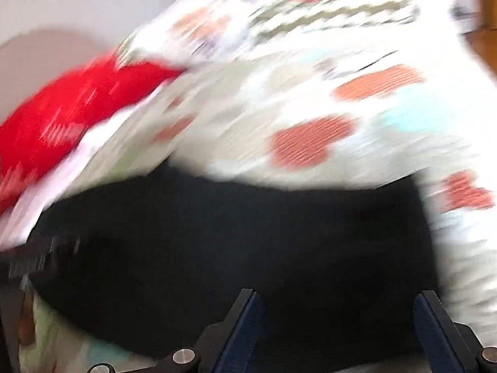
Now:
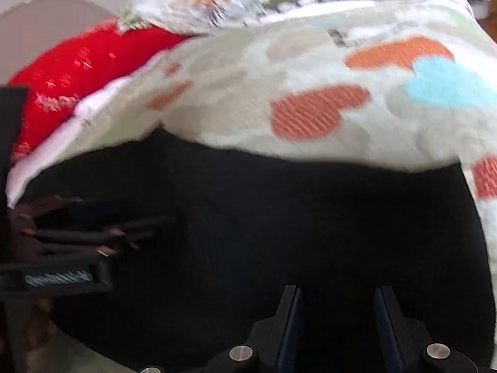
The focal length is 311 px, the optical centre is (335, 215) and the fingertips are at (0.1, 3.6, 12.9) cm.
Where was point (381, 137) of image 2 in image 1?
[364, 162]
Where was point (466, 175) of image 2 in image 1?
[434, 189]
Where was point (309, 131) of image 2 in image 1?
[303, 160]
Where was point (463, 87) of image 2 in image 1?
[438, 111]
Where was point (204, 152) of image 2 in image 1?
[212, 182]
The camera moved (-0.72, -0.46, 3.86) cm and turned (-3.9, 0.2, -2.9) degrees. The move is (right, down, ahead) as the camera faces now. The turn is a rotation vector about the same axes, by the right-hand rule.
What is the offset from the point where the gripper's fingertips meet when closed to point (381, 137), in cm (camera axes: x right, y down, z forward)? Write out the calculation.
In image 1: (364, 162)
Lens distortion: too large to triangulate
Estimated depth ≈ 22.0 cm
Right of the camera ≈ 3.3 cm
Down from the camera ≈ -5.7 cm
Offset = (right, down, depth) − fingertips = (3.3, -5.7, 22.0) − (0.1, 3.6, 12.9) = (3.2, -9.3, 9.1) cm
Between the fingers? no
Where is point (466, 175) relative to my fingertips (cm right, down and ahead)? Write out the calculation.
In image 1: (434, 189)
Lens distortion: too large to triangulate
Estimated depth ≈ 18.3 cm
Right of the camera ≈ 8.2 cm
Down from the camera ≈ -2.5 cm
Offset = (right, down, depth) − fingertips = (8.2, -2.5, 18.3) − (0.1, 3.6, 12.9) = (8.1, -6.1, 5.4) cm
Between the fingers? no
